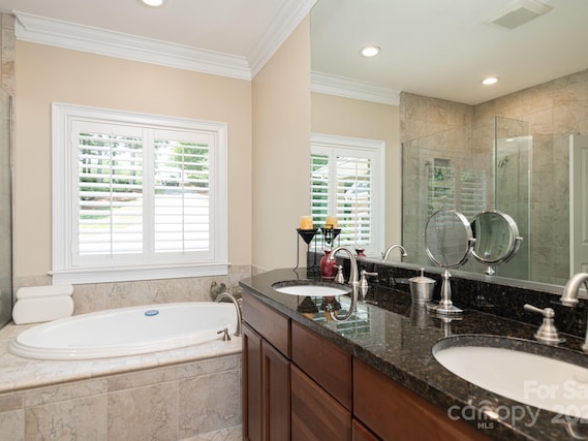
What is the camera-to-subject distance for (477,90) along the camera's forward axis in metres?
1.29

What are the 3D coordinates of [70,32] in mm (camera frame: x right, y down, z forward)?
(-1761, -1485, 2788)

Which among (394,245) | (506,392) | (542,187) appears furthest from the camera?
(394,245)

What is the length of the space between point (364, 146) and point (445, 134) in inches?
23.5

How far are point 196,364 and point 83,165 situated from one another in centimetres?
189

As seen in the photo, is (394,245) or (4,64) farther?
(4,64)

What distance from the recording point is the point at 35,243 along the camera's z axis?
2.75 metres

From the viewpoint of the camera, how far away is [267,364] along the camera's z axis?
154cm

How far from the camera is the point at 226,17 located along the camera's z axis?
8.66ft

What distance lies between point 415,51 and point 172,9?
6.20 ft

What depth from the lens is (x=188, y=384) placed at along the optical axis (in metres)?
2.04

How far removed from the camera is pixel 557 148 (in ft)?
3.34

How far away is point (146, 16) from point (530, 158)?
9.03 feet

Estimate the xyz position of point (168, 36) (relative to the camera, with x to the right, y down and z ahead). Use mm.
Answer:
(-1040, -1533, 2928)

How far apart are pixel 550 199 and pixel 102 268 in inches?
119

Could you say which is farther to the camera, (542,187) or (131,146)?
(131,146)

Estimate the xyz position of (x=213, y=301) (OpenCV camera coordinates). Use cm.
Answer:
(-73, 74, 320)

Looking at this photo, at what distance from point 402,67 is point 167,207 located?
2.28 meters

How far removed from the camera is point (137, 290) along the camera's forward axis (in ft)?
9.92

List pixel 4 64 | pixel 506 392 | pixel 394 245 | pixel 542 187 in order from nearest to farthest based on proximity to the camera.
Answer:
pixel 506 392 → pixel 542 187 → pixel 394 245 → pixel 4 64

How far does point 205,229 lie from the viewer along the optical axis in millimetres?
3276

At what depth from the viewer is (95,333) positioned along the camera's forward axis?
8.85ft

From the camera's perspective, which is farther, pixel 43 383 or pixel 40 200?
pixel 40 200
